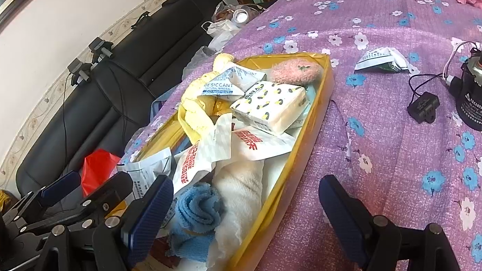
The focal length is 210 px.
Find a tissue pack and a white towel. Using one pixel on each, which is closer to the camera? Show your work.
Tissue pack: at (269, 107), depth ≈ 20.4 cm
White towel: at (243, 190), depth ≈ 15.9 cm
Depths: 15.9 < 20.4
Answer: white towel
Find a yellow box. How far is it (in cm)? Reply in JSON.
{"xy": [311, 124], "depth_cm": 18.0}
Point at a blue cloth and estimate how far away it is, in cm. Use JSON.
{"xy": [197, 205], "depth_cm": 13.5}
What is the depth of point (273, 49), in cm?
34.5
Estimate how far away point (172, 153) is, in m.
0.211
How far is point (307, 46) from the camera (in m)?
0.319
